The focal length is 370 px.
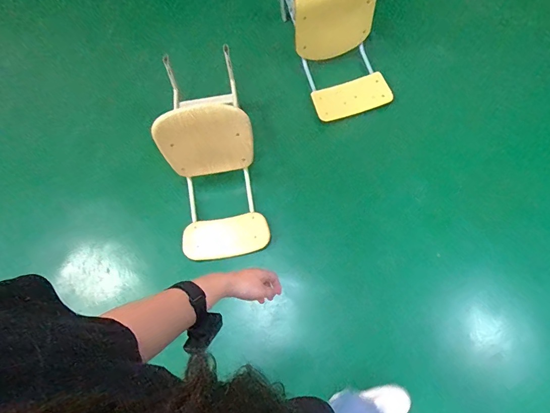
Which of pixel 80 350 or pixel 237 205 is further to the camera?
pixel 237 205

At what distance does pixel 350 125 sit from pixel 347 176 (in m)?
0.327

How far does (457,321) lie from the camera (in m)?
1.610

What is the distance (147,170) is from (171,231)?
0.311 meters

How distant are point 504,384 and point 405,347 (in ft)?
1.334

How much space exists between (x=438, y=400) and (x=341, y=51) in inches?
69.22

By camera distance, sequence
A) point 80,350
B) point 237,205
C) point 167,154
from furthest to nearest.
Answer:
point 237,205 → point 167,154 → point 80,350

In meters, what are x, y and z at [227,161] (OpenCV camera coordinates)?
(-0.203, -0.191, 1.606)

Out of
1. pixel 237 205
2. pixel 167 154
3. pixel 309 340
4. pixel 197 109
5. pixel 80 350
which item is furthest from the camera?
pixel 237 205

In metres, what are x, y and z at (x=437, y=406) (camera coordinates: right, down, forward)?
(0.691, 0.849, 1.552)

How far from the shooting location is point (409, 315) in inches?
65.96

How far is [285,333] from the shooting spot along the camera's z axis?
1.521 meters

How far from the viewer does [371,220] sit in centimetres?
174.4

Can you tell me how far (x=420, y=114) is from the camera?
7.007 ft

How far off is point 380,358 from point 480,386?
1.364ft

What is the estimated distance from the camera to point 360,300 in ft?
5.538

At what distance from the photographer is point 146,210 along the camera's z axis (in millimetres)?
1621

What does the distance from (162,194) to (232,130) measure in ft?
1.431

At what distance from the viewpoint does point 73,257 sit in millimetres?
1487

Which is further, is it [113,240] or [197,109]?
[113,240]

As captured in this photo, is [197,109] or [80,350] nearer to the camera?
[80,350]

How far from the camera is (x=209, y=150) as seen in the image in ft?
4.965

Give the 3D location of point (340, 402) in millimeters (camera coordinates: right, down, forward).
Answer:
(198, 590, 1108)
